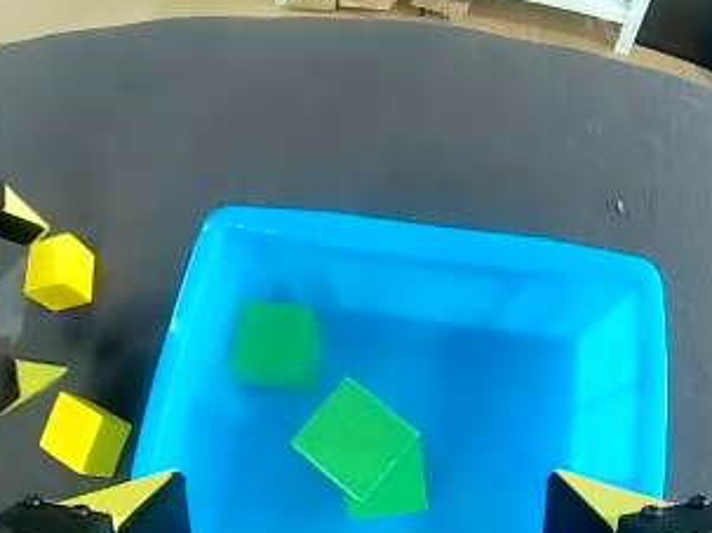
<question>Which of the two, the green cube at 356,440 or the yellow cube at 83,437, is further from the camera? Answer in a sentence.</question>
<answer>In this photo, of the green cube at 356,440 and the yellow cube at 83,437, the more distant one is the yellow cube.</answer>
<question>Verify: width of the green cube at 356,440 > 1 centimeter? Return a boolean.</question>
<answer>true</answer>
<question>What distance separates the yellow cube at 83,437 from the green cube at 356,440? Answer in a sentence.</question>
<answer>Going straight from the yellow cube at 83,437 to the green cube at 356,440 covers 13.4 centimeters.</answer>
